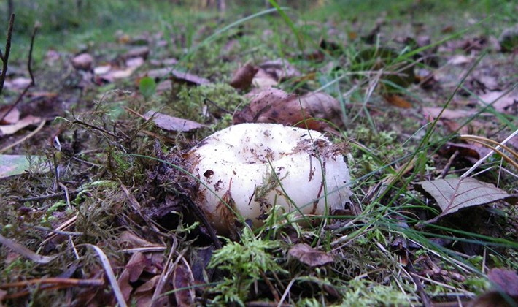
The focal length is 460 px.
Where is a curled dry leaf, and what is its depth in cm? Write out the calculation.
Location: (291, 110)
Edges: (234, 114), (341, 111)
Span in the image = sqrt((341 - 234)**2 + (114 - 111)**2) = 107 px
Real span ~ 8.3 cm
Distance from the camera = focal length * real span / span in the image = 460 * 8.3 / 107 = 35.7 cm
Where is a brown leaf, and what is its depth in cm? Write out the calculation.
Location: (176, 76)
Edges: (140, 75), (209, 81)
Span in the image = sqrt((209 - 140)**2 + (81 - 75)**2) = 69 px
Real span ~ 7.2 cm
Distance from the camera = focal length * real span / span in the image = 460 * 7.2 / 69 = 48.0 cm
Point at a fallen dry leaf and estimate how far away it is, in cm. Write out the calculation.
Location: (172, 122)
Edges: (144, 116), (205, 126)
Span in the image = sqrt((205 - 144)**2 + (126 - 116)**2) = 62 px
Real span ~ 4.4 cm
Distance from the camera = focal length * real span / span in the image = 460 * 4.4 / 62 = 32.6 cm
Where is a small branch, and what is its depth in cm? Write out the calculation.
Location: (31, 53)
Edges: (30, 85), (36, 23)
Span in the image = sqrt((36 - 30)**2 + (85 - 23)**2) = 62 px
Real span ~ 4.7 cm
Distance from the camera = focal length * real span / span in the image = 460 * 4.7 / 62 = 34.9 cm
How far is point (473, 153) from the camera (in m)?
0.346
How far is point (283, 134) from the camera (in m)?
0.307
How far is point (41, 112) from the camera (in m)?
0.472
